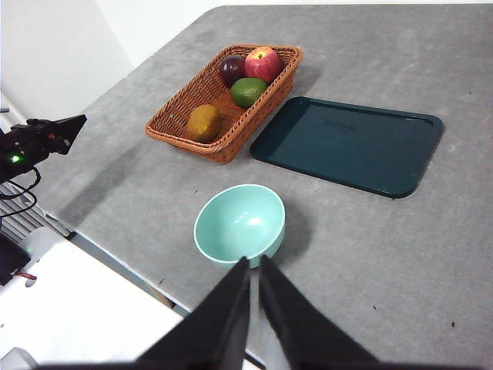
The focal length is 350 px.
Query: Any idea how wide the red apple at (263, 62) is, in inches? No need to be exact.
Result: 3 inches
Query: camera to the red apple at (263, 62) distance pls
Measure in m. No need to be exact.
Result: 0.63 metres
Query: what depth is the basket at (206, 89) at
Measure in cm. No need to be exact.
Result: 70 centimetres
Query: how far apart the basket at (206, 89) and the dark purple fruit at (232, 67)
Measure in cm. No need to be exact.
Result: 7 centimetres
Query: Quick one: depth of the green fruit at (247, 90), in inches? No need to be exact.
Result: 24 inches
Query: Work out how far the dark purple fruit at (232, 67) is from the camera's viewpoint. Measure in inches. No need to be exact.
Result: 27 inches
